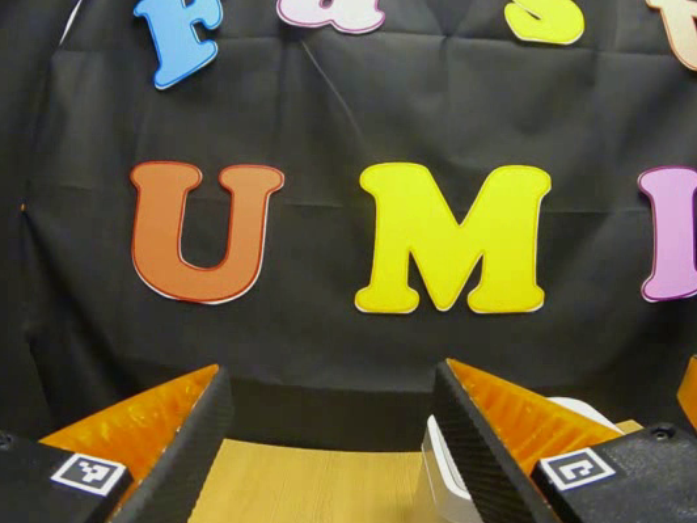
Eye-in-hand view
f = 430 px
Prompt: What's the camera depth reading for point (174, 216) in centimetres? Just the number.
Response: 69.9

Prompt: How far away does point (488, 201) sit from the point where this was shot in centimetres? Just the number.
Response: 69.2

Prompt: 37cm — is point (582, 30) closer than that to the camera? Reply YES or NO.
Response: NO

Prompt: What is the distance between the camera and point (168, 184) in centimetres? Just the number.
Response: 70.2

